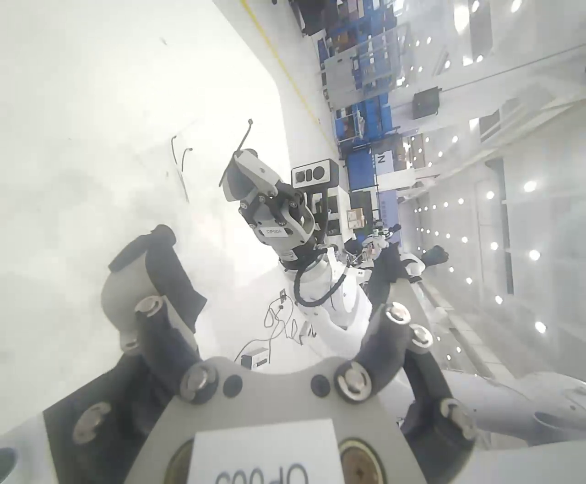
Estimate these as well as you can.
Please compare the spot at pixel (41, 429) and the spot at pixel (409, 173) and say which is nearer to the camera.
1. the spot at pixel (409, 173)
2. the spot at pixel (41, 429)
2.
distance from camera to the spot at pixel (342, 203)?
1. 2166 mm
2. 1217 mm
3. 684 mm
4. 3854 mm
1.
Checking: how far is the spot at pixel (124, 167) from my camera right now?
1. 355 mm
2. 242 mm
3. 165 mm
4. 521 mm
2.
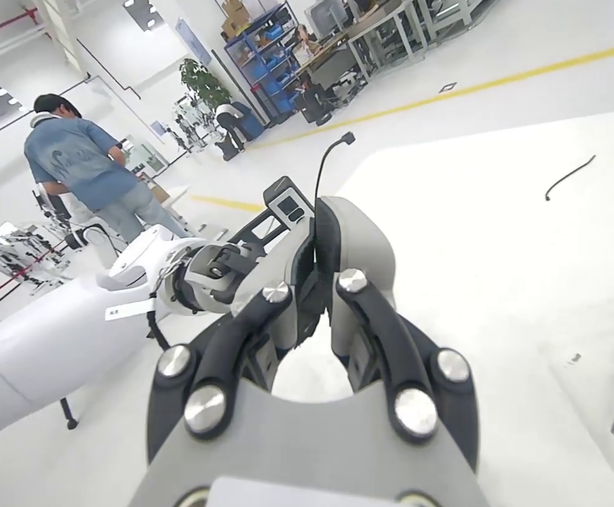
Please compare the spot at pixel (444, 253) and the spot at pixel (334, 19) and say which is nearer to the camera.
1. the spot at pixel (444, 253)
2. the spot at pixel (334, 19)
1.
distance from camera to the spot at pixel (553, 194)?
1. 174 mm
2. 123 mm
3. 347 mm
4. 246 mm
3.
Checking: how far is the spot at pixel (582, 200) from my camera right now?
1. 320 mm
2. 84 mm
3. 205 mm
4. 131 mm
1.
